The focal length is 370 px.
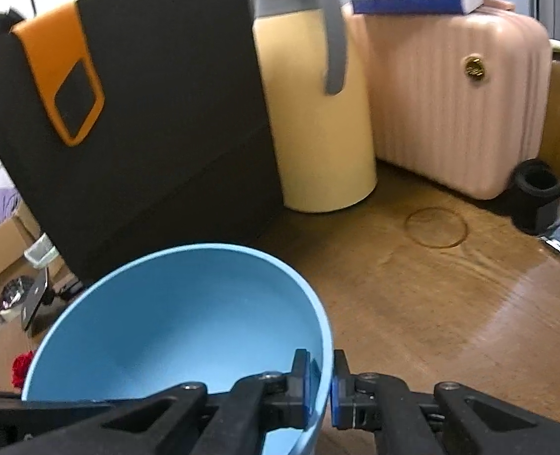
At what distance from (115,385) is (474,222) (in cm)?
41.7

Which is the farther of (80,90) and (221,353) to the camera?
(80,90)

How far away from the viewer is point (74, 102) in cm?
24.7

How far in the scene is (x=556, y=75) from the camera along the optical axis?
0.456m

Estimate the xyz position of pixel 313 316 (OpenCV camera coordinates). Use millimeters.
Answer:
(13, 36, 146)

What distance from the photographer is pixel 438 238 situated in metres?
0.402

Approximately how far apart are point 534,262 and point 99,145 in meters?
0.450

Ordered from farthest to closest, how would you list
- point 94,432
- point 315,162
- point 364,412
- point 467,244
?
point 315,162 > point 467,244 > point 364,412 > point 94,432

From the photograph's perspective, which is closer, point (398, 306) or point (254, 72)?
point (398, 306)

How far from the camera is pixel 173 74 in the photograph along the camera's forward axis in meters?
0.307

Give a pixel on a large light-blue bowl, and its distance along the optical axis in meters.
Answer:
(178, 311), 0.201 meters

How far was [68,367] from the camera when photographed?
0.512 ft

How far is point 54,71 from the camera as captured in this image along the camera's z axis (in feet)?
0.737

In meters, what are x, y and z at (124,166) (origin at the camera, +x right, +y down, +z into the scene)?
(-0.137, -0.056, 0.303)

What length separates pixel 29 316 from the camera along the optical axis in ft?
1.377

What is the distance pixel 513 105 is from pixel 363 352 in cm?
30.5

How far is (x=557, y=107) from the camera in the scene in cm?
47.6

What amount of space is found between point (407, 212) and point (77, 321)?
39.6cm
